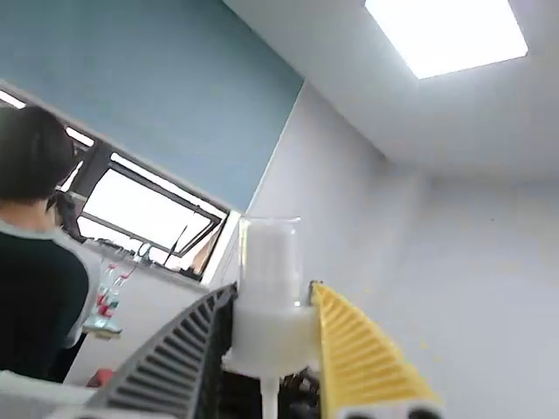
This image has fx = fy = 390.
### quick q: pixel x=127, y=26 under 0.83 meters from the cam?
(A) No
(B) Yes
(A)

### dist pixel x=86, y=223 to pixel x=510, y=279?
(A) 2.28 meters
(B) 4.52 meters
(A)

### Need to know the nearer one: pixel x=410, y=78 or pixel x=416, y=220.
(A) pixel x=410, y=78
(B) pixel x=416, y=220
(A)

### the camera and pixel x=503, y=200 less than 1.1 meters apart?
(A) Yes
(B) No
(B)

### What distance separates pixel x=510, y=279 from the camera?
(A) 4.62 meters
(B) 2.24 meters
(B)

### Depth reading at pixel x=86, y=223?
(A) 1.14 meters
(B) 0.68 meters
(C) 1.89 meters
(C)

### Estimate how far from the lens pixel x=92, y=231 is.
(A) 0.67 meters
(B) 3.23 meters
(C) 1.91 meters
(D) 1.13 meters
(C)

